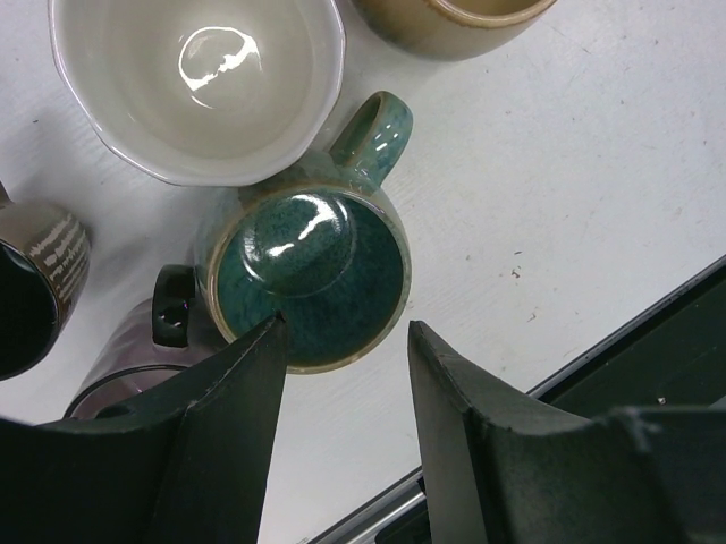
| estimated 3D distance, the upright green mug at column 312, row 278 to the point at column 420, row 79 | 13 cm |
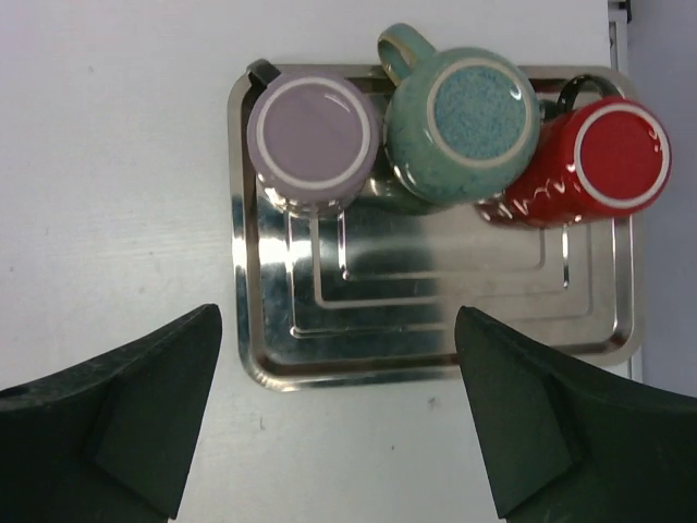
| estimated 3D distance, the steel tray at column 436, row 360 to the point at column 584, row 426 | 30 cm |
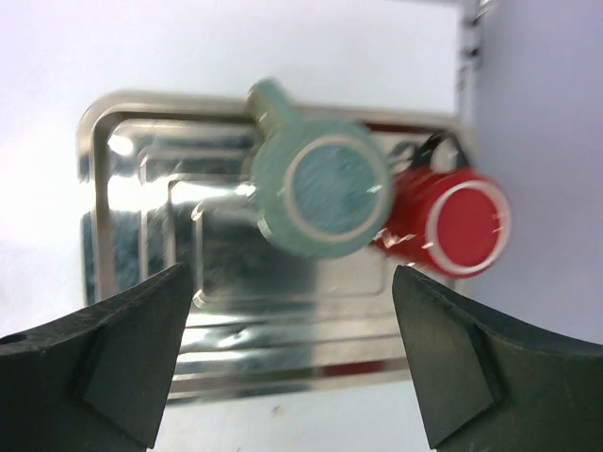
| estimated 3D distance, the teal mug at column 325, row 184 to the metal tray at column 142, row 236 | 16 cm |
